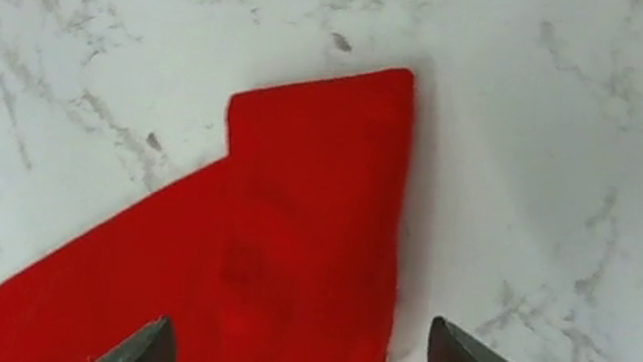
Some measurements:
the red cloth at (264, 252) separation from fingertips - 0.142 m.
